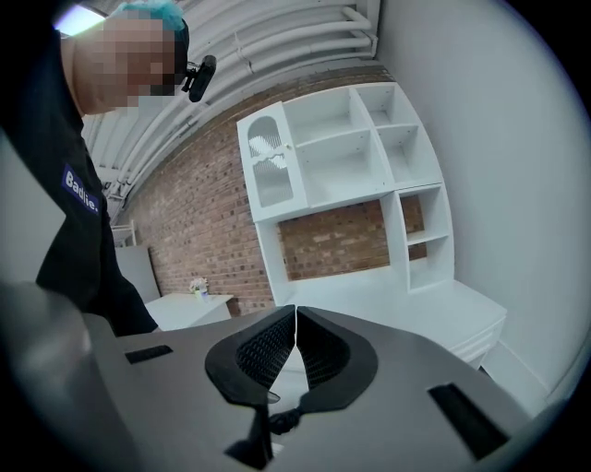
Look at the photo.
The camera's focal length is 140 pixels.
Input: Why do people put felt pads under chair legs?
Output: Felt pads keep chair legs from scratching the floor and make them quieter to move.
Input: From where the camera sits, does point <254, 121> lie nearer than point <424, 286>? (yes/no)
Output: No.
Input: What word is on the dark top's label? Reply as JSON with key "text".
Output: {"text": "Badlie."}
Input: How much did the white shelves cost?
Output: Can't tell from the photo.
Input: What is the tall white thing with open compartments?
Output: It is a white shelving unit with a cabinet door.
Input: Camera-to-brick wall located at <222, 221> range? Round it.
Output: 114 cm.
